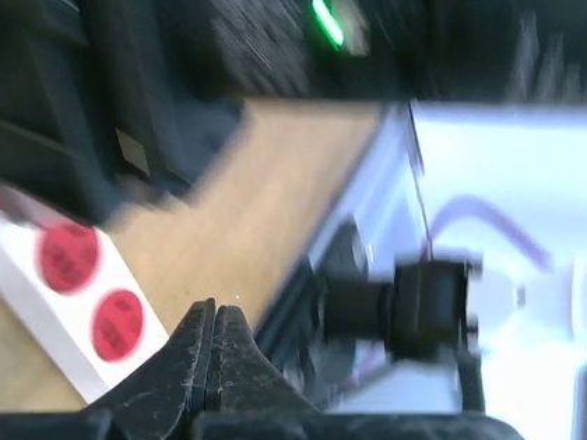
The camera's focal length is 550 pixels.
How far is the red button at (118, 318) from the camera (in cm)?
26.0
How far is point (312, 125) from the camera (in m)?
0.498
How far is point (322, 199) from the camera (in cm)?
51.4
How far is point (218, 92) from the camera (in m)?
0.134
